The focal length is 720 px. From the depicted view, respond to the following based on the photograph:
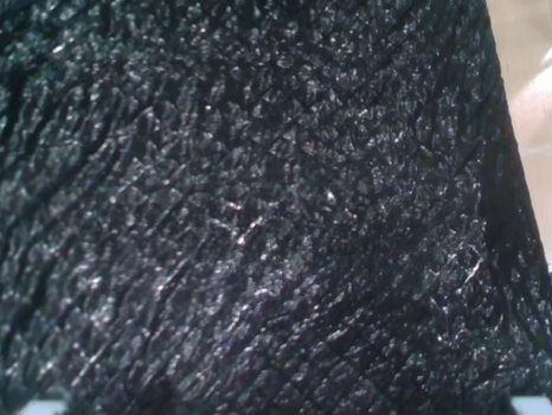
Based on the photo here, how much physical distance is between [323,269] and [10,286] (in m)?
0.10

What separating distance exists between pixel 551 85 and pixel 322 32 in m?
0.17

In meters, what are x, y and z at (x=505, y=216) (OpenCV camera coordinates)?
(0.086, 0.003, 0.268)

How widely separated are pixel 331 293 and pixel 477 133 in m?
0.10

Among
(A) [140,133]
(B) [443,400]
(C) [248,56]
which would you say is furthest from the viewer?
(C) [248,56]

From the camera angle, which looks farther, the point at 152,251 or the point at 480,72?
the point at 480,72

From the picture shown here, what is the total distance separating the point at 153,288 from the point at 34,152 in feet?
0.21

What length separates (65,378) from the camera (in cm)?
22.4

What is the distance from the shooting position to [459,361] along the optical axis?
23.9 cm

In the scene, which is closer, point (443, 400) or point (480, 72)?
point (443, 400)

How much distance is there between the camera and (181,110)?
10.61 inches

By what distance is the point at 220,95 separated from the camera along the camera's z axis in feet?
0.90

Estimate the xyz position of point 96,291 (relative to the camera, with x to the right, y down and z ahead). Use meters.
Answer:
(-0.058, 0.027, 0.235)

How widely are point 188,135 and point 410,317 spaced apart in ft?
0.34

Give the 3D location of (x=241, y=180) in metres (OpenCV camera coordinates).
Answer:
(-0.012, -0.009, 0.258)

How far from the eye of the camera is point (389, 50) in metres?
0.30

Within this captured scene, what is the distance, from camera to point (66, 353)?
8.92 inches

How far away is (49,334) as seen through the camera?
0.748 feet

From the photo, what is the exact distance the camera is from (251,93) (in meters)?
0.28

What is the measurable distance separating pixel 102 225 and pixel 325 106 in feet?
0.31

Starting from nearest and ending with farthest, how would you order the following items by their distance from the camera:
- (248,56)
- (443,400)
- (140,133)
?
(443,400), (140,133), (248,56)

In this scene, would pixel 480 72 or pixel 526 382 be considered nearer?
pixel 526 382

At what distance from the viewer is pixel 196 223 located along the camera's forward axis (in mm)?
248
